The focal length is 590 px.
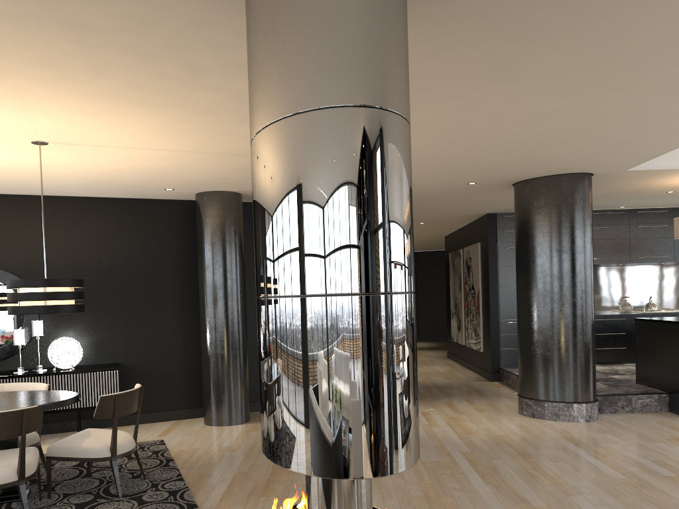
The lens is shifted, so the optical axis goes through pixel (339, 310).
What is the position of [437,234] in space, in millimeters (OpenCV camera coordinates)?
(2114, -1649, 12649)

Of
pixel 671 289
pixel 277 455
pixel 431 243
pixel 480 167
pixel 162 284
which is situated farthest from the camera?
pixel 431 243

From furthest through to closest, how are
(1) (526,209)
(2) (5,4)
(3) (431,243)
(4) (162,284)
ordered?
1. (3) (431,243)
2. (4) (162,284)
3. (1) (526,209)
4. (2) (5,4)

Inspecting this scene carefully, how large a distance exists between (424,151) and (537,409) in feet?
10.9

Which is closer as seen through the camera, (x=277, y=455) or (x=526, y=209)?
(x=277, y=455)

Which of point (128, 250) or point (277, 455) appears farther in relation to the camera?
point (128, 250)

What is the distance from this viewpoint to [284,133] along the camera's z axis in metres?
1.94

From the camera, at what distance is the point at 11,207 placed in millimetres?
6555

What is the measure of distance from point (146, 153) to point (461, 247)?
301 inches

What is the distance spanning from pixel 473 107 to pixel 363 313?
2.69 meters

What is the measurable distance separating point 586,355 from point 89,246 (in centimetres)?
581

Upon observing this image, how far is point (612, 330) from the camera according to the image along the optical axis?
949cm

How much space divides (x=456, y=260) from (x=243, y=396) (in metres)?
6.35

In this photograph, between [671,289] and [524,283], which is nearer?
[524,283]

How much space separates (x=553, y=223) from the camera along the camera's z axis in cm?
648

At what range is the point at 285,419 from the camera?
2.00 m

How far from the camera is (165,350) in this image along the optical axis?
721cm

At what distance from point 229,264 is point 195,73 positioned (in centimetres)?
368

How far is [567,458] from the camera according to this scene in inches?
201

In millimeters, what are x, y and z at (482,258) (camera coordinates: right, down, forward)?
(2411, -885, 9875)

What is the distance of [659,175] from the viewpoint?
22.0 ft

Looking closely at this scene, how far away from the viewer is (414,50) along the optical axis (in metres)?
3.03

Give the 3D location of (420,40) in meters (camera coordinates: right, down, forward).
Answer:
(0.40, -1.34, 2.91)
